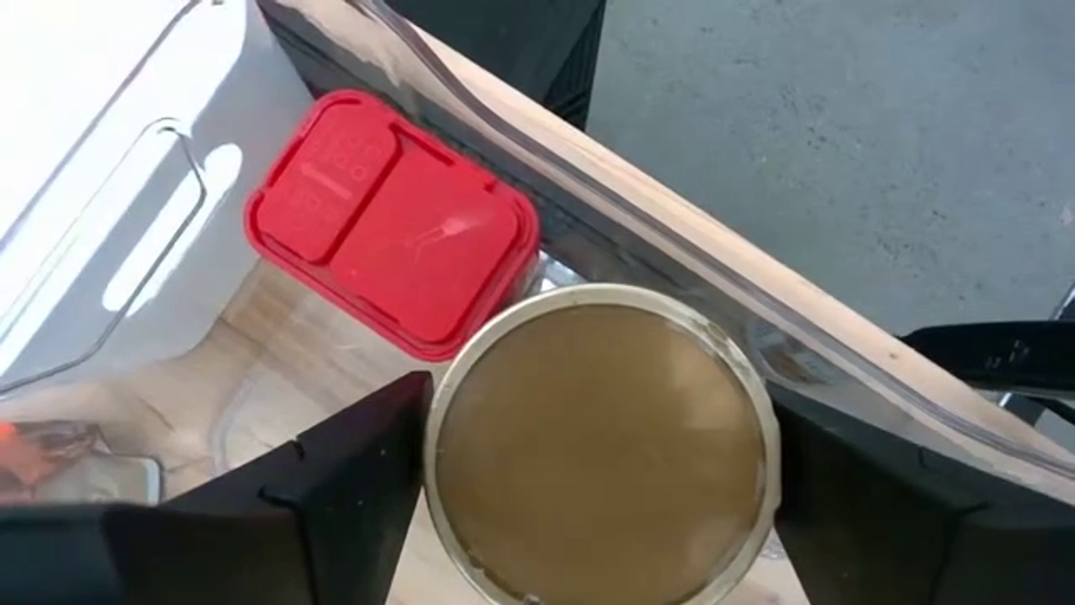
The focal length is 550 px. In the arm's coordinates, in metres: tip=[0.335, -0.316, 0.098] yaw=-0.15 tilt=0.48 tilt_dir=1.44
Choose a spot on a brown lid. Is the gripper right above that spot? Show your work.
Brown lid: at (602, 446)
Where the gripper would land: (591, 399)
Offset right in the picture ≈ -0.001 m
Offset up in the picture ≈ -0.006 m
Picture right, in the arm's axes = (cos(yaw), sin(yaw)) = (cos(-0.15), sin(-0.15)) = (0.989, -0.149)
Picture up, in the arm's axes = (-sin(yaw), cos(yaw)) = (0.149, 0.989)
Move = offset right × picture right + offset up × picture up = -0.001 × (0.989, -0.149) + (-0.006) × (0.149, 0.989) = (-0.002, -0.006) m
New position = tip + move = (0.335, -0.316) + (-0.002, -0.006) = (0.333, -0.322) m
Length of the move = √((-0.002)² + (-0.006)²) = 0.006 m
Lined up (within 0.02 m)? 0.006 < 0.02, so yes
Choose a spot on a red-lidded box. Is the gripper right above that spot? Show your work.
Red-lidded box: at (392, 219)
Where the gripper would land: (591, 399)
Offset right in the picture ≈ -0.047 m
Offset up in the picture ≈ 0.041 m
Picture right, in the arm's axes = (cos(yaw), sin(yaw)) = (cos(-0.15), sin(-0.15)) = (0.989, -0.149)
Picture up, in the arm's axes = (-sin(yaw), cos(yaw)) = (0.149, 0.989)
Move = offset right × picture right + offset up × picture up = -0.047 × (0.989, -0.149) + 0.041 × (0.149, 0.989) = (-0.040, 0.048) m
New position = tip + move = (0.335, -0.316) + (-0.040, 0.048) = (0.295, -0.268) m
Length of the move = √((-0.040)² + 0.048²) = 0.062 m
Lined up (within 0.02 m)? 0.062 ≥ 0.02, so no
